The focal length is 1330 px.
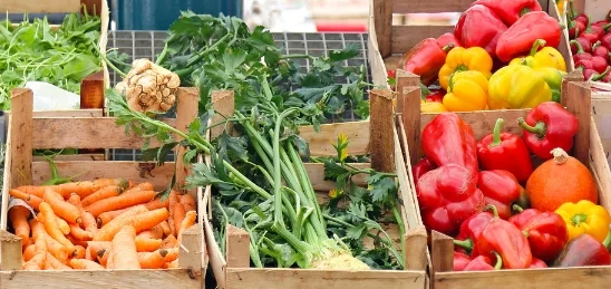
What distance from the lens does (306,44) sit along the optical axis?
3862 millimetres

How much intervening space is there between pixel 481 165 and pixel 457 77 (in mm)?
321

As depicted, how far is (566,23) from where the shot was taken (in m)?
3.60

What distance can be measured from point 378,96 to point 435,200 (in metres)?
0.26

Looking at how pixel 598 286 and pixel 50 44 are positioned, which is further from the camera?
pixel 50 44

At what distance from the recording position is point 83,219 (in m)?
2.84

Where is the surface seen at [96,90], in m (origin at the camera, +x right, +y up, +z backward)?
(-0.49, 0.13, -3.09)

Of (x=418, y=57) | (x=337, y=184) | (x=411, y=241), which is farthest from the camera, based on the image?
(x=418, y=57)

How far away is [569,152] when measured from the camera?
304cm

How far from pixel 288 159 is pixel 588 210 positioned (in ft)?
2.11

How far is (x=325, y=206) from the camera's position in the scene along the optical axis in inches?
116

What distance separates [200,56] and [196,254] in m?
1.01

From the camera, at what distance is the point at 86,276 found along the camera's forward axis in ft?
8.04

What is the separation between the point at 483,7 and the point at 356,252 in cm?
103

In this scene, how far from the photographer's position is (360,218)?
2.81 metres

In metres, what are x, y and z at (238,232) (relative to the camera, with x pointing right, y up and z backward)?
(-0.12, -0.16, -2.44)

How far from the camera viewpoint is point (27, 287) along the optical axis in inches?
96.5

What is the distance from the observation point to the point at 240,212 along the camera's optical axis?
2779 mm

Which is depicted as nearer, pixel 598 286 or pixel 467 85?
pixel 598 286

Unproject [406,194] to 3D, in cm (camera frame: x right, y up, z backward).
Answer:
(21, -10, -278)

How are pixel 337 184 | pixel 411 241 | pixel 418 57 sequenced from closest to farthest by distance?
pixel 411 241 → pixel 337 184 → pixel 418 57

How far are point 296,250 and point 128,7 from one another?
5.78ft

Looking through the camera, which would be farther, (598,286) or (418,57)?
(418,57)
